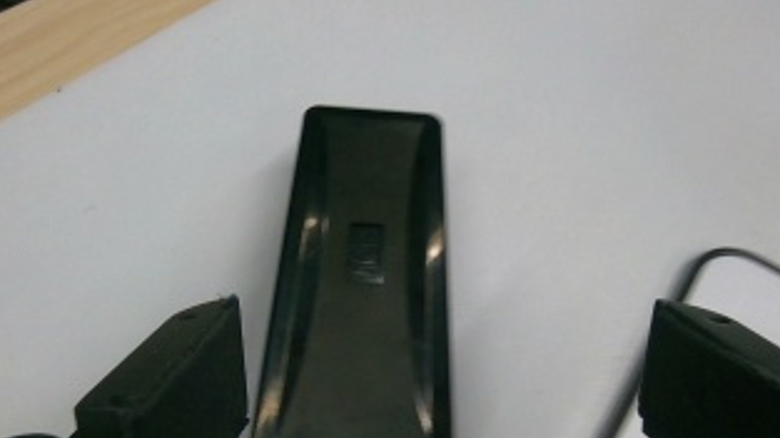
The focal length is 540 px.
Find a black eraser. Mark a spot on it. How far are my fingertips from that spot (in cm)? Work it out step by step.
Where the fingertips would meet: pixel (442, 332), depth ≈ 11.4 cm
Black eraser: pixel (360, 289), depth ≈ 15.3 cm
Ahead = object depth − fingertip depth = 15.3 − 11.4 = 3.9 cm
Right of the fingertips ≈ -2.0 cm
Down from the fingertips ≈ -0.9 cm
Straight-line distance = √(ahead² + right² + down²) = √(3.9² + (-2.0)² + (-0.9)²) = 4.5 cm
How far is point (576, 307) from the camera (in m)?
0.190
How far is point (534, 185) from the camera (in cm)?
21.8
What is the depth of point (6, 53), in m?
0.237
